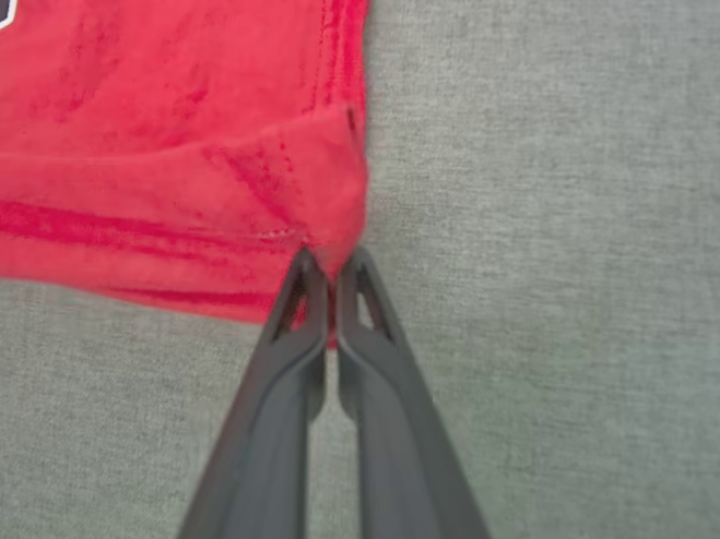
Point (x=106, y=340) appears at a camera distance of 17.1 cm.
In this image, the depth of point (x=292, y=0) is roughly 17.5 cm.
Point (x=193, y=23) has a depth from the camera of 17.9 cm.
In this image, the depth of point (x=657, y=294) is roughly 15.1 cm.
The depth of point (x=512, y=140) is 16.2 cm.
The estimated depth of point (x=608, y=31) from the camera is 16.4 cm.
Point (x=136, y=36) is at a depth of 18.1 cm.
